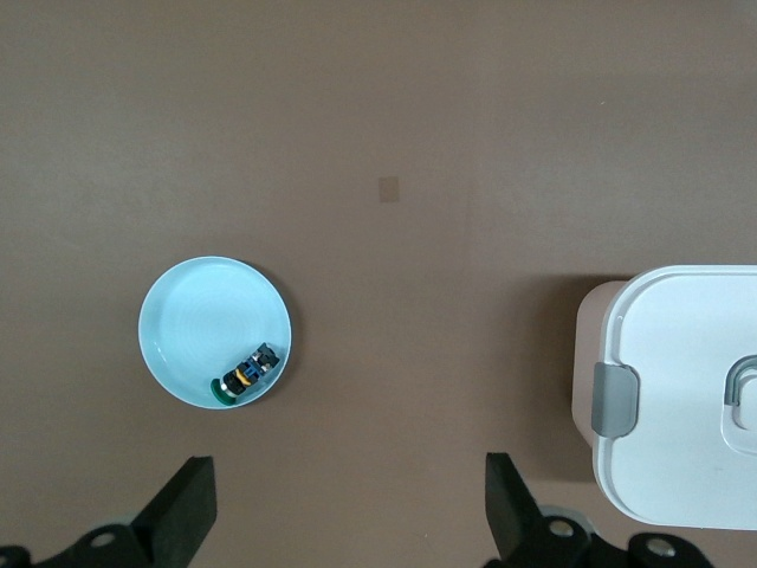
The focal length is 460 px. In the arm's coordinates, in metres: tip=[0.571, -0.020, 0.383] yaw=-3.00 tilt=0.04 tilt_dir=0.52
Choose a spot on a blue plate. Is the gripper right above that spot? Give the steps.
Blue plate: pixel (208, 312)
Where the gripper would land: (386, 307)
Offset right in the picture ~ -0.219 m
Offset up in the picture ~ -0.003 m
Picture right, in the arm's axes = (cos(yaw), sin(yaw)) = (cos(-3.00), sin(-3.00)) = (-0.990, -0.141)
Picture up, in the arm's axes = (-sin(yaw), cos(yaw)) = (0.141, -0.990)
Move = offset right * picture right + offset up * picture up = -0.219 * (-0.990, -0.141) + (-0.003) * (0.141, -0.990) = (0.216, 0.034) m
Target = tip + move = (0.571, -0.020) + (0.216, 0.034) = (0.787, 0.014) m
Distance to move = sqrt(0.216**2 + 0.034**2) = 0.219 m
Lined up (within 0.02 m)? 0.219 >= 0.02, so no
